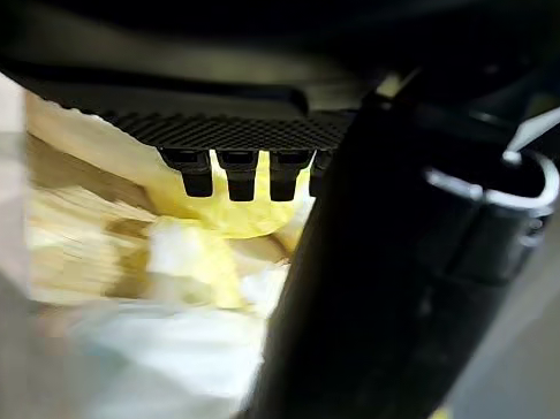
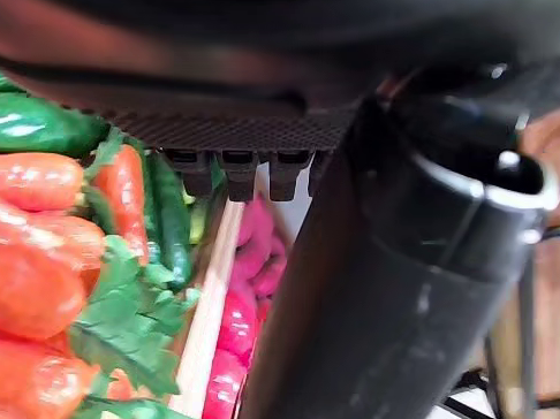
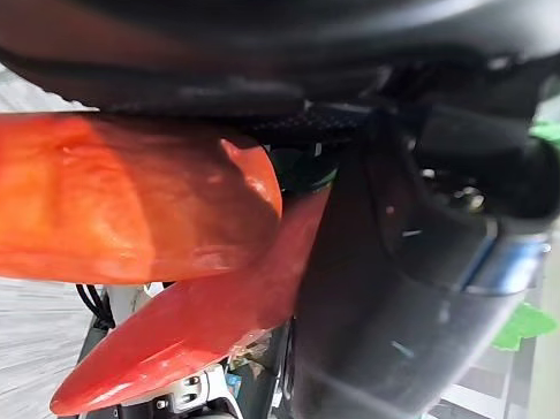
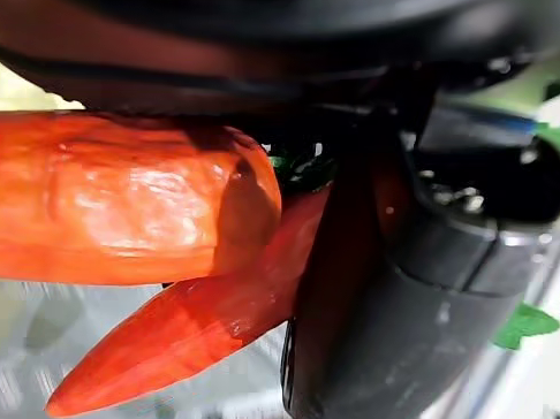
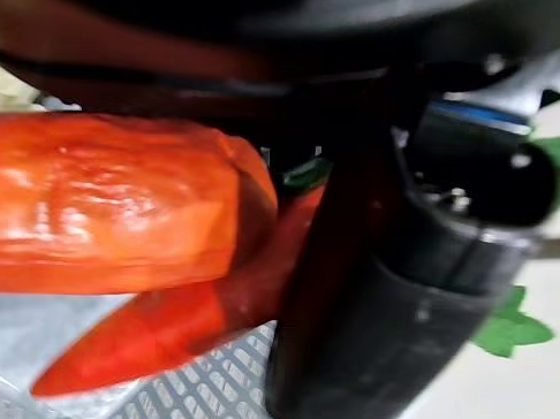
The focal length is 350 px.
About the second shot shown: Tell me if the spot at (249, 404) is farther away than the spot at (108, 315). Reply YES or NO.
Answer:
NO.
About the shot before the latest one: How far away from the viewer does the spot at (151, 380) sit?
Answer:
The distance between the lens and the spot at (151, 380) is 103 mm.
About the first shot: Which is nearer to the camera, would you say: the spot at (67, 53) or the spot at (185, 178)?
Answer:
Checking the spot at (67, 53) against the spot at (185, 178), the one with less depth is the spot at (67, 53).
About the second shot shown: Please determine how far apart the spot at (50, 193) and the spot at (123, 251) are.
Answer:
Taking depth into account, the spot at (50, 193) and the spot at (123, 251) are 66 mm apart.
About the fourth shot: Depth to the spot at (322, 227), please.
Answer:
The spot at (322, 227) has a depth from the camera of 75 mm.
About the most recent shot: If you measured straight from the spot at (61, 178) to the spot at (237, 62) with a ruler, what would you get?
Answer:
The real-world distance between the spot at (61, 178) and the spot at (237, 62) is approximately 37 mm.
